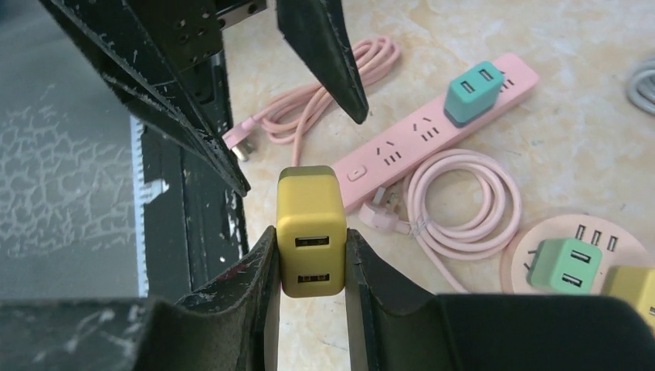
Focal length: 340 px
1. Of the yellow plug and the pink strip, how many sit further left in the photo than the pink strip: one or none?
one
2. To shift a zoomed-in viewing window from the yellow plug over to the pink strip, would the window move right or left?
right
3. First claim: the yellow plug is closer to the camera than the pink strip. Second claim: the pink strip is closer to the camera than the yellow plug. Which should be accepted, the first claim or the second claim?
the first claim
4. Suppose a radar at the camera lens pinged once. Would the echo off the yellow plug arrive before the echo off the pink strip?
yes
